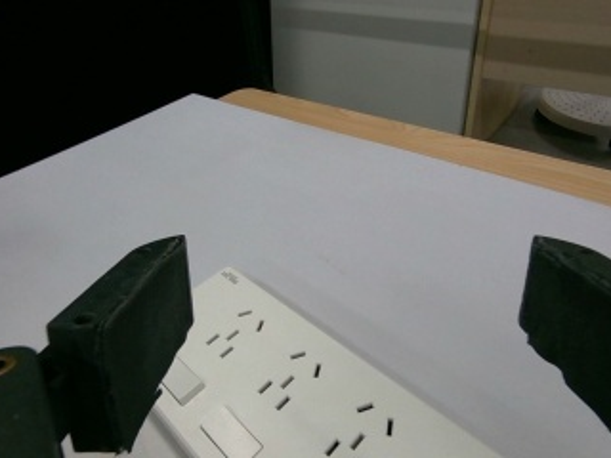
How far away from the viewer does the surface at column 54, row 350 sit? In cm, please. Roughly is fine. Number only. 6
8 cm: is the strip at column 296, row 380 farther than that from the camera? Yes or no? Yes
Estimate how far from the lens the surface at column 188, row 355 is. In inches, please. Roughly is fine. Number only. 9
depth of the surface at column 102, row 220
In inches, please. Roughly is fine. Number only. 14
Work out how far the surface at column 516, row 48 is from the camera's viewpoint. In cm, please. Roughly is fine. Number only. 126
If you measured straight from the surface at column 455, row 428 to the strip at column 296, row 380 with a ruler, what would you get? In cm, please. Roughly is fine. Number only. 7
